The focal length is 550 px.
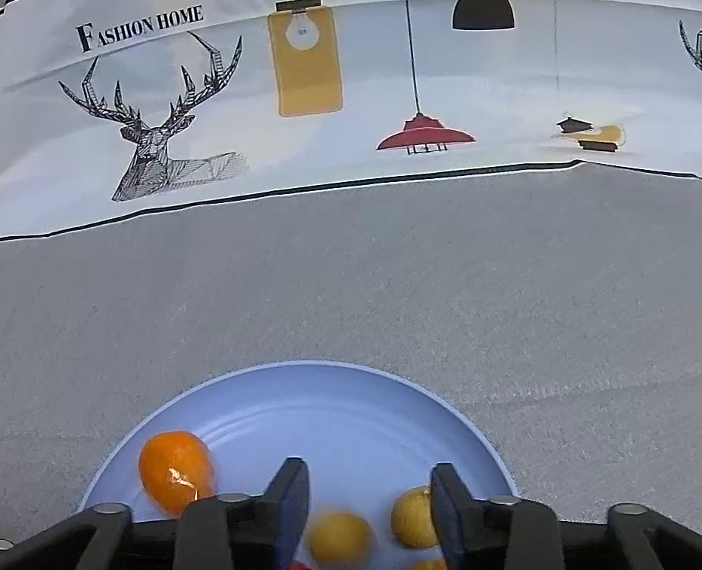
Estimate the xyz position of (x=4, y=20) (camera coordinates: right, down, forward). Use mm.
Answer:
(-358, -283, 454)

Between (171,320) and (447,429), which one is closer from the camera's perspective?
(447,429)

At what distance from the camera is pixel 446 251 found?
359 millimetres

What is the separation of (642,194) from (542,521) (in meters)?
0.36

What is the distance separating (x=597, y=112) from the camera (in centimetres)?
47.8

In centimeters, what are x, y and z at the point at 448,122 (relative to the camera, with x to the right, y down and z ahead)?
(8.5, -14.5, 48.1)

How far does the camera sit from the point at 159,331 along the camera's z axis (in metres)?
0.34

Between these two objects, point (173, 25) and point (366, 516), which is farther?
point (173, 25)

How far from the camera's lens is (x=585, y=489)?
231 millimetres

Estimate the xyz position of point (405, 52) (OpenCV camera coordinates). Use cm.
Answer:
(4.9, -22.0, 49.5)

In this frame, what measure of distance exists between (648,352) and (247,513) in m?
0.26

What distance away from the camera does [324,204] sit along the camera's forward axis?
411mm

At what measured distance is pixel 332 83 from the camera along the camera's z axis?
511 mm

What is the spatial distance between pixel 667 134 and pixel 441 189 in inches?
9.06

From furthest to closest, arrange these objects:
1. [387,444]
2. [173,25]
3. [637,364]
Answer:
[173,25]
[637,364]
[387,444]

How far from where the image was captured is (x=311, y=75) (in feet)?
1.67

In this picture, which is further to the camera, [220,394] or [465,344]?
[465,344]

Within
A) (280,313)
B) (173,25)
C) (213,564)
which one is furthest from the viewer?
(173,25)

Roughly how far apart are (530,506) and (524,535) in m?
0.01

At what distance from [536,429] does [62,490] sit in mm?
251

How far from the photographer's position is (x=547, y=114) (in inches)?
18.86

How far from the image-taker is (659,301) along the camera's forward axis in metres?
0.31

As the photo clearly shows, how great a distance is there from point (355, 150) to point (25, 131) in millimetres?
365
